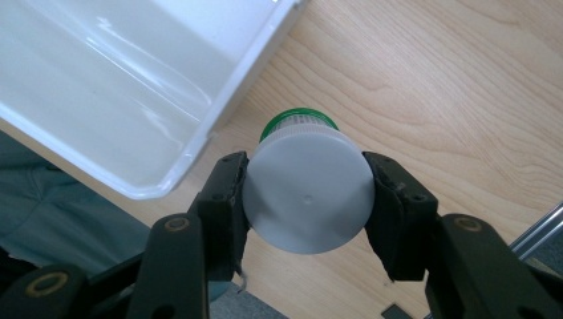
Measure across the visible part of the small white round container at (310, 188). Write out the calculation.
Real span ≈ 3.8 cm
Edges: (252, 158), (369, 212)
Apparent span = √((369 − 252)² + (212 − 158)²) = 129 px
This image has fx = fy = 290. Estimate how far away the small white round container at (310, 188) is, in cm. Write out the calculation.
Distance from the camera = focal length × real span ÷ apparent span = 290 × 3.8 ÷ 129 = 8.5 cm
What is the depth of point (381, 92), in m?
0.25
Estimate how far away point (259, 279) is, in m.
0.31
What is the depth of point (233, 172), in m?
0.08
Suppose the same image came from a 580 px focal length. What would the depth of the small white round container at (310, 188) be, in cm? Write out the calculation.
Distance from the camera = focal length × real span ÷ apparent span = 580 × 3.8 ÷ 129 = 17.1 cm
